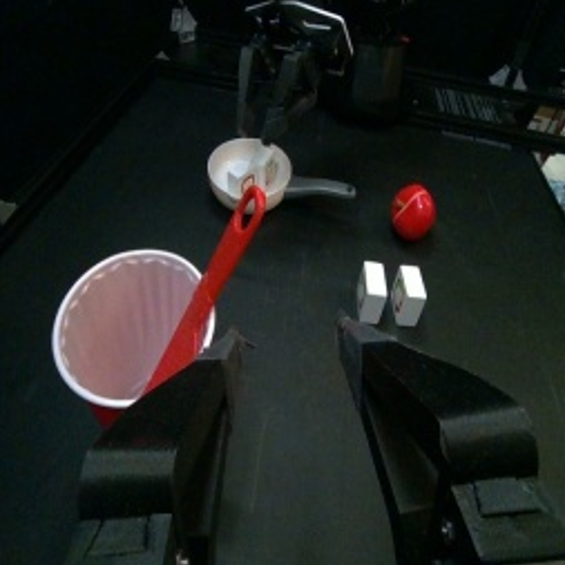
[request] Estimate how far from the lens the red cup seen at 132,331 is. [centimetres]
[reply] 26.1
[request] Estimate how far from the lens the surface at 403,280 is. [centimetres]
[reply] 38.6
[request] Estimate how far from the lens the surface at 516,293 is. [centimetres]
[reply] 44.0
